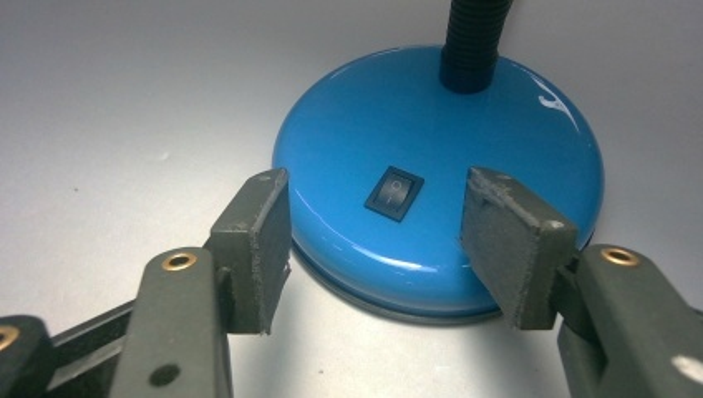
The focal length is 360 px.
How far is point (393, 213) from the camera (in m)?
0.130
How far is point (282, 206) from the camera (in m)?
0.093
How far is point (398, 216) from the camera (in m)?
0.130
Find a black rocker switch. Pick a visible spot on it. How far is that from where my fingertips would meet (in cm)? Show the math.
Where the fingertips would meet: at (379, 219), depth ≈ 11.2 cm
Black rocker switch: at (393, 193), depth ≈ 13.4 cm
Forward = object depth - fingertip depth = 13.4 - 11.2 = 2.2 cm
Right of the fingertips ≈ 0.7 cm
Down from the fingertips ≈ -0.9 cm
Total distance = sqrt(forward^2 + right^2 + down^2) = sqrt(2.2^2 + 0.7^2 + (-0.9)^2) = 2.5 cm
